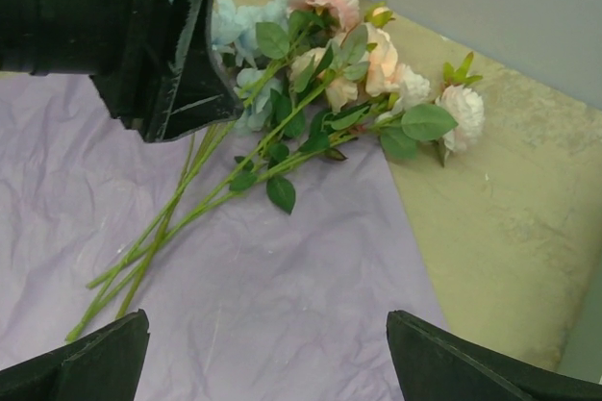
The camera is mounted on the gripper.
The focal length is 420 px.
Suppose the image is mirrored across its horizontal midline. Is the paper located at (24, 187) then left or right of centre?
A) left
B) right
A
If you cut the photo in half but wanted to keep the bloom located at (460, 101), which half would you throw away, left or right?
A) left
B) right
A
